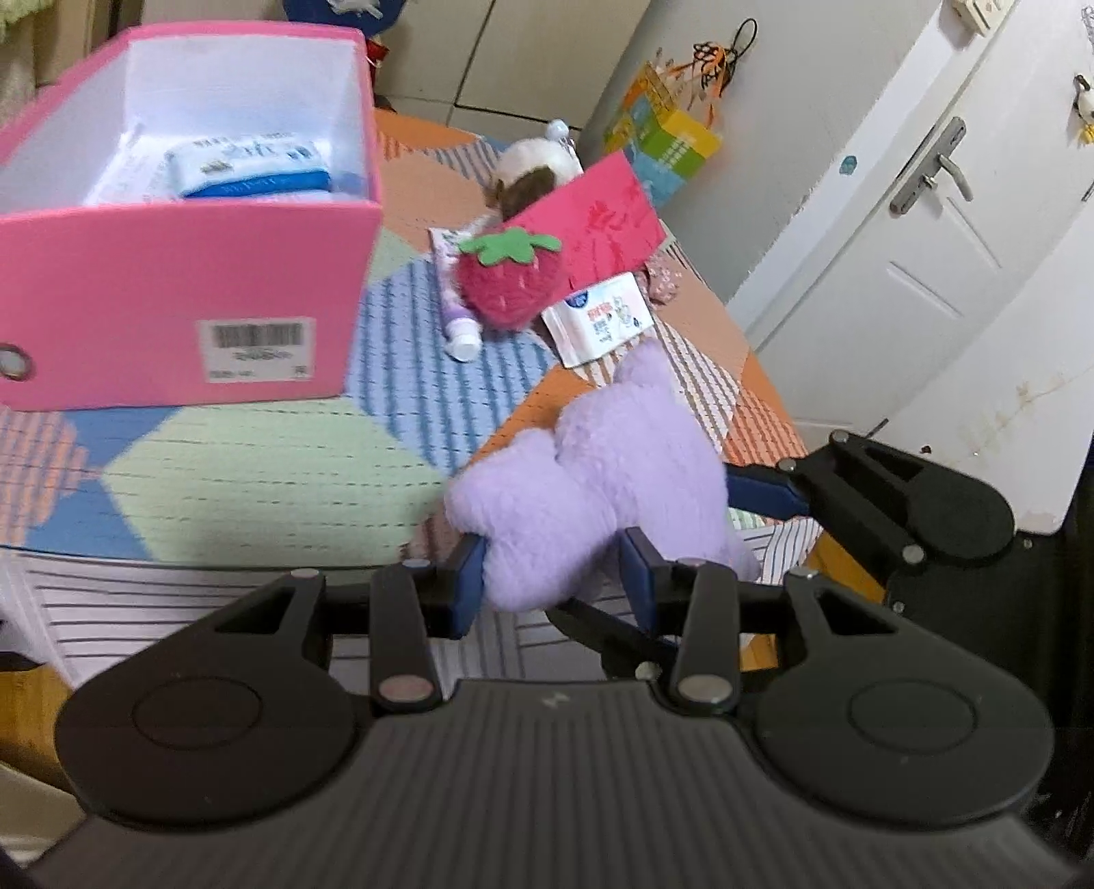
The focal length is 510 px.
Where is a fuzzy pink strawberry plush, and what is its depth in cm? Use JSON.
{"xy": [511, 273], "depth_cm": 26.7}
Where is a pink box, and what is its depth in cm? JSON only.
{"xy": [135, 295], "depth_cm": 13.4}
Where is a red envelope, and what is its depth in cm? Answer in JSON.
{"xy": [606, 223], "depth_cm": 36.2}
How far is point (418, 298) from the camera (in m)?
0.299
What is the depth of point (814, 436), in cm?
129.7
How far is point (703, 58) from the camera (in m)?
0.706
